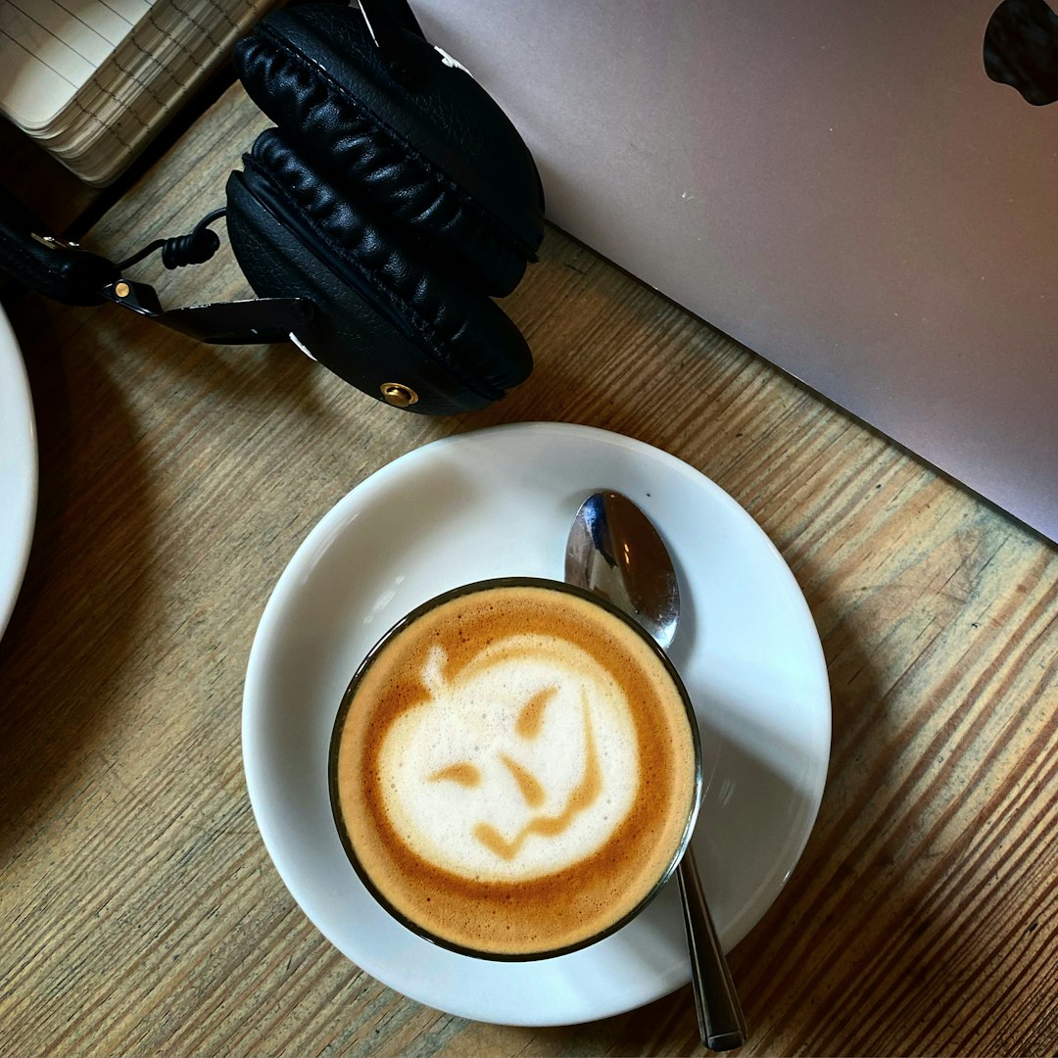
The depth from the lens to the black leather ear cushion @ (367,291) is 29 centimetres.
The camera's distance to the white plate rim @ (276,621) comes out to 32 centimetres.
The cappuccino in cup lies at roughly 30 centimetres from the camera.
